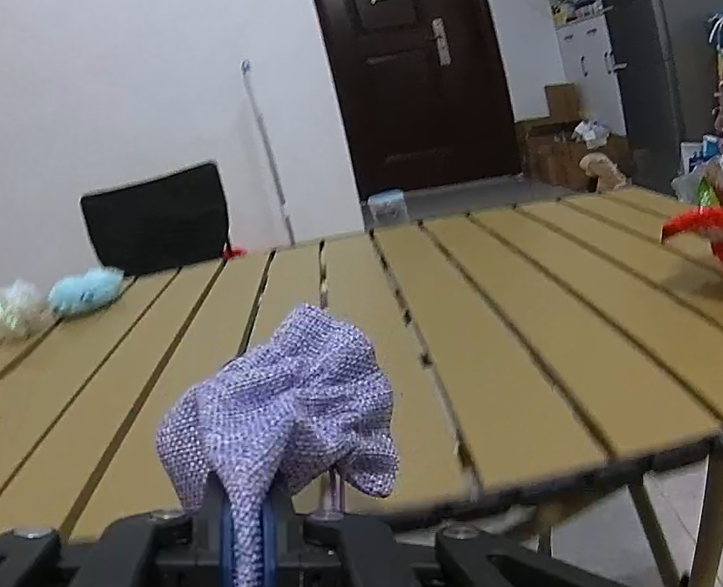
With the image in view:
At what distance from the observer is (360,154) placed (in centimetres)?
414.1

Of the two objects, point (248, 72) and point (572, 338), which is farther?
point (248, 72)

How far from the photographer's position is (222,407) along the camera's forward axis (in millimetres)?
147

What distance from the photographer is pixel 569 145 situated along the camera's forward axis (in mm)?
3468

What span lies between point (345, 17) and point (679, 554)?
3.893 m

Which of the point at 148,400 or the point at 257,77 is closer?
the point at 148,400

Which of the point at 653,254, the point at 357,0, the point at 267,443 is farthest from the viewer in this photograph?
the point at 357,0

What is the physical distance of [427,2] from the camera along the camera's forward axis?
389.7 centimetres

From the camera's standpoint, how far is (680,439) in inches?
9.20

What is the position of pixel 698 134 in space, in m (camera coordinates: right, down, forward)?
(1.515, -0.710, 2.392)

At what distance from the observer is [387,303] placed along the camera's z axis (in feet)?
1.570

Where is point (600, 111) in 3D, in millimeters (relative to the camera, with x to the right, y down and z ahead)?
(1561, -1162, 3647)

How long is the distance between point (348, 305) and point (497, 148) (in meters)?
3.943

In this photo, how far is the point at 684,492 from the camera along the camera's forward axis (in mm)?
889

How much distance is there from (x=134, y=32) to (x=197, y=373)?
1707 millimetres

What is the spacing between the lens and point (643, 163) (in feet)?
9.295

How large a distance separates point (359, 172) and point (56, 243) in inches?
100.91

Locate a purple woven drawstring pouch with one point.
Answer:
(293,407)
